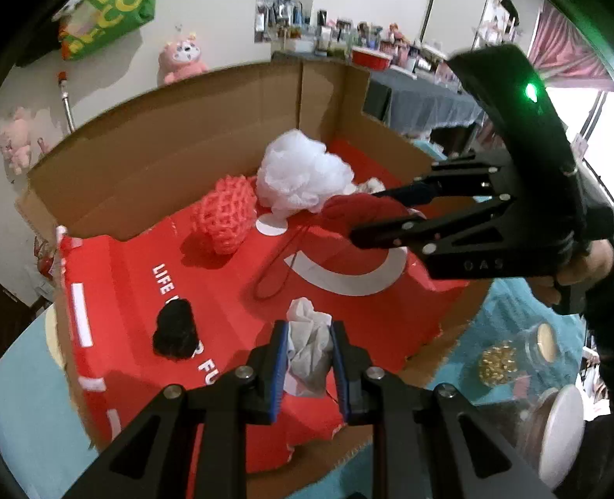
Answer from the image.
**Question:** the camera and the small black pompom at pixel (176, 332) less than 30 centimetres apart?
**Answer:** Yes.

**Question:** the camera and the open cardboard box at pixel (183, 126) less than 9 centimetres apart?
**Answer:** No.

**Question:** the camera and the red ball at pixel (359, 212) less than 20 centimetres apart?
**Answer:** Yes.

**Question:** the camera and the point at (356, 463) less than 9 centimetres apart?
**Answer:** No.

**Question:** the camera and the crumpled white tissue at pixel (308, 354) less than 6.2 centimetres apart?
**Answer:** No.

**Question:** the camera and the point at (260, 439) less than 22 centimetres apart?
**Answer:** Yes.

